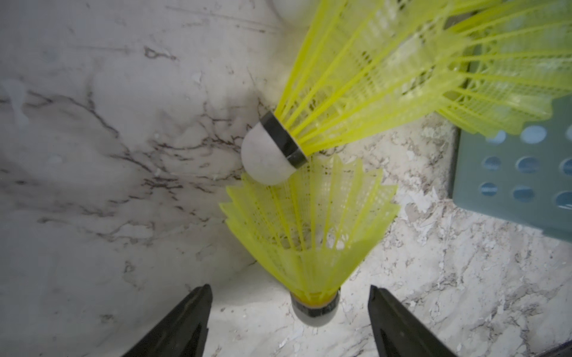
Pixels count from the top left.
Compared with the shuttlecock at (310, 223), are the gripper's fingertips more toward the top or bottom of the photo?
bottom

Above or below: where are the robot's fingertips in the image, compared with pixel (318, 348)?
above

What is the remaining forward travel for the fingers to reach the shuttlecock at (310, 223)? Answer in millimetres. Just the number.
28

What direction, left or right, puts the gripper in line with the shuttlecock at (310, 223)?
right

